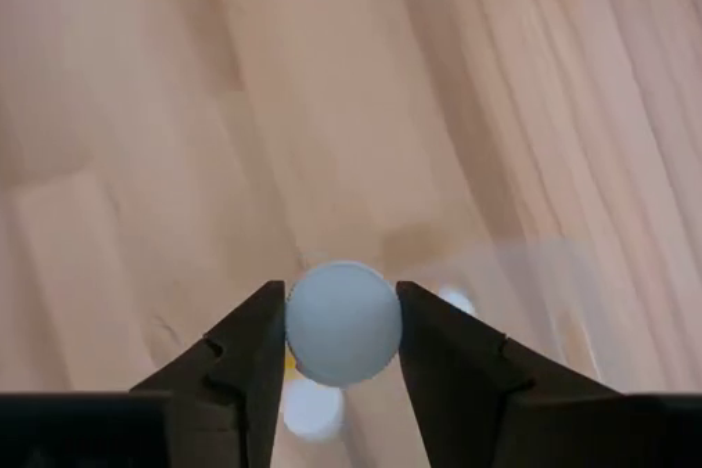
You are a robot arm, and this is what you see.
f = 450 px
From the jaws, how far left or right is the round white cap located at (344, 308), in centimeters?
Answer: 0.3 centimetres left.
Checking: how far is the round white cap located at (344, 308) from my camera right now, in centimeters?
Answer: 8.9 centimetres.
